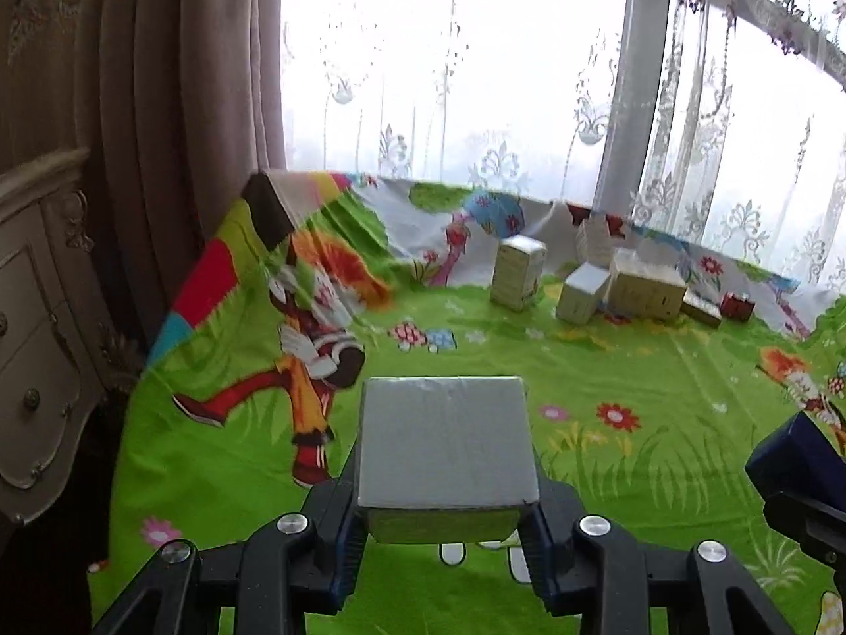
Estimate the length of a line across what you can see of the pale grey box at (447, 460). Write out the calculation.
Actual size ≈ 4.1 cm
Edges: (353, 460), (534, 460)
Size in pixels = 534 − 353 = 181 px
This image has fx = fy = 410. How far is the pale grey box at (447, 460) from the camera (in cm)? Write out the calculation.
Depth = focal length × actual size / size in pixels = 410 × 4.1 / 181 = 9.3 cm
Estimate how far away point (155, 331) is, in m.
0.518
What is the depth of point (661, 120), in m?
0.532
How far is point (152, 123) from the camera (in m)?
0.356
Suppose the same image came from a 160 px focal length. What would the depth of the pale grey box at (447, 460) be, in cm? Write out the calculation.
Depth = focal length × actual size / size in pixels = 160 × 4.1 / 181 = 3.6 cm
